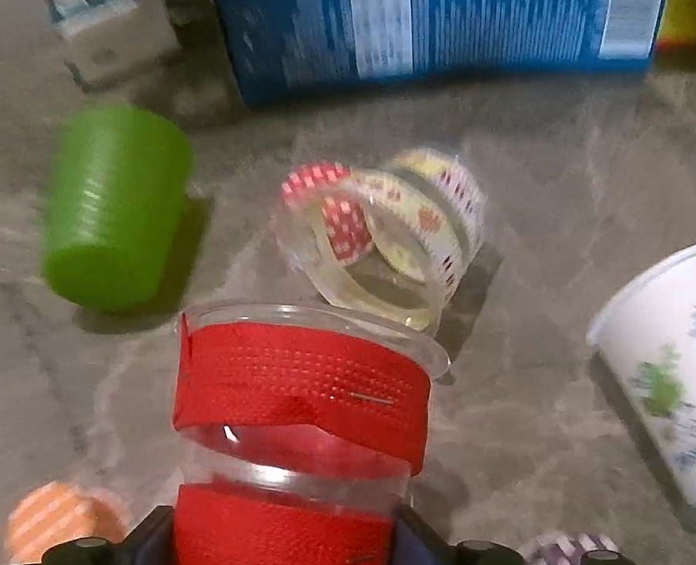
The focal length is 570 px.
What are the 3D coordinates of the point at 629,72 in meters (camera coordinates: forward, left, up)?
(0.375, -0.212, 0.164)

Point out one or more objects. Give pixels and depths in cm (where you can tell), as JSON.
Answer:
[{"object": "grey marble table", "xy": [560, 346], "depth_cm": 23.4}, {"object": "clear glass cup", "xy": [390, 239]}]

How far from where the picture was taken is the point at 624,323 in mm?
186

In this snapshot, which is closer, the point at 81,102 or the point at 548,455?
the point at 548,455

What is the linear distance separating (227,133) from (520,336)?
21.4cm

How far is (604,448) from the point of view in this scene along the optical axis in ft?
0.670

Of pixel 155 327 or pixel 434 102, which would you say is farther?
pixel 434 102

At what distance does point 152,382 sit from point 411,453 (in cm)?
15.0

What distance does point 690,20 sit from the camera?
36.7cm

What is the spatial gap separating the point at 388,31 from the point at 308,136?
0.085 meters

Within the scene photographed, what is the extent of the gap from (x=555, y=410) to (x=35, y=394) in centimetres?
23.1

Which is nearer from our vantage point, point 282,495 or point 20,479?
point 282,495

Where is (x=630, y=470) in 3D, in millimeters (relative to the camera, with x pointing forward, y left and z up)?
(197, -113, -68)

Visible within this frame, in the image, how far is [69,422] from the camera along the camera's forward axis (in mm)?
226

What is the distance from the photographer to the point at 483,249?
0.271 metres

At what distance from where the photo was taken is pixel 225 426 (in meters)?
0.117

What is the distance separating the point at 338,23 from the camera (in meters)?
0.320

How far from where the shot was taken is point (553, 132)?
32.6 cm
